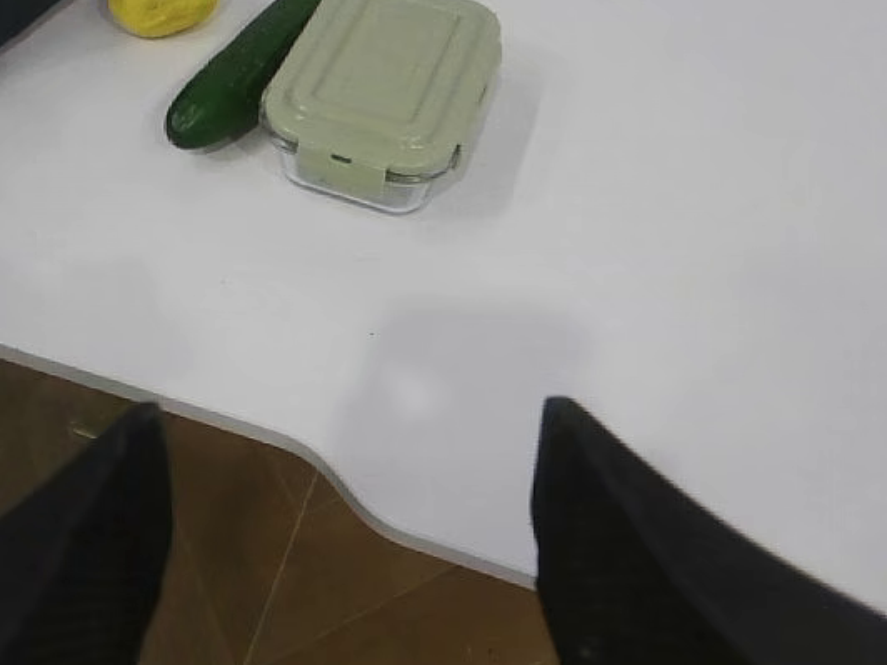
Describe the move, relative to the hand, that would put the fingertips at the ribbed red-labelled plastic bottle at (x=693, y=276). Not in this picture
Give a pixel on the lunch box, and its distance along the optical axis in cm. (x=384, y=74), 41.9 centimetres
